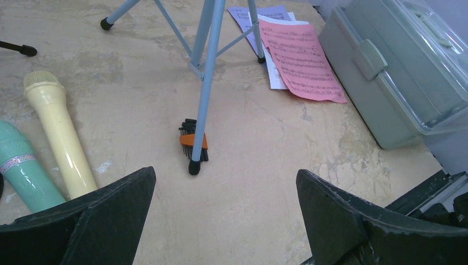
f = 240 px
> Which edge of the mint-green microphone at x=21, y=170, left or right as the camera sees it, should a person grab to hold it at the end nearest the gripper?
right
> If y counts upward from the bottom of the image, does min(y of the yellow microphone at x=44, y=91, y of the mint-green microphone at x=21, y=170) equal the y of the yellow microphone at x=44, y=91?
no
